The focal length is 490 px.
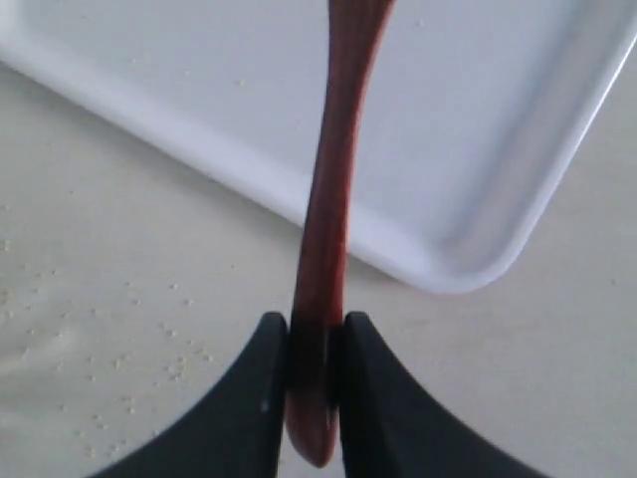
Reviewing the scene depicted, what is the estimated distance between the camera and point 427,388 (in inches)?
8.16

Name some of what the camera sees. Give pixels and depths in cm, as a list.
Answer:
- tray [179, 70]: 22.2 cm
- wooden spoon [333, 179]: 10.9 cm

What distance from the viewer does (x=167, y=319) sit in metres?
0.221

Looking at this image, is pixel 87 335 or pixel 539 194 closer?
pixel 539 194

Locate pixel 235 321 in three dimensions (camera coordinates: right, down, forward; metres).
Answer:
(-0.036, 0.046, 0.217)

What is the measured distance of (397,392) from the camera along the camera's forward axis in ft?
0.269

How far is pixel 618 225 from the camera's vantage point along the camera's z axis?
19.9 centimetres

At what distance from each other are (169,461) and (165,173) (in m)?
0.177

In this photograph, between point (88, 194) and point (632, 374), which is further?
point (88, 194)

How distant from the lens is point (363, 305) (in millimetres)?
211

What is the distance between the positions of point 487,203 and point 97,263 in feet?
0.572

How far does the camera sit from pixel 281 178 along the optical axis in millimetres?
212

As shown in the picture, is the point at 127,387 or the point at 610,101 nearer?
the point at 610,101

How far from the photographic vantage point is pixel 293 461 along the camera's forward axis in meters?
0.213

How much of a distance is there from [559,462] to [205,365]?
0.152 m

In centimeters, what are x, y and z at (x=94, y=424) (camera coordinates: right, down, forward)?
(-10.1, 9.4, 22.5)

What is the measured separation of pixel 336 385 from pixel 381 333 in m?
0.102

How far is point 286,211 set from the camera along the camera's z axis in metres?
0.209
